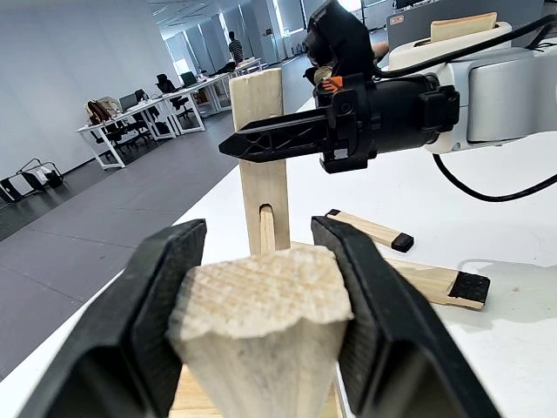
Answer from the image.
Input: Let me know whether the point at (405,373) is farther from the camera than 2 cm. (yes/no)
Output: yes
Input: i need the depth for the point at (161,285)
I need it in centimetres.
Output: Roughly 6.4 cm from the viewpoint.
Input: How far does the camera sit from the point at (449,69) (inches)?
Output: Estimated at 7.3 in.
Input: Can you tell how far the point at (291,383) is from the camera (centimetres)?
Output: Approximately 6.8 cm.
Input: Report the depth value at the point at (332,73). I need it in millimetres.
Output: It's roughly 223 mm from the lens.
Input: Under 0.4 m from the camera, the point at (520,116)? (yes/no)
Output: yes
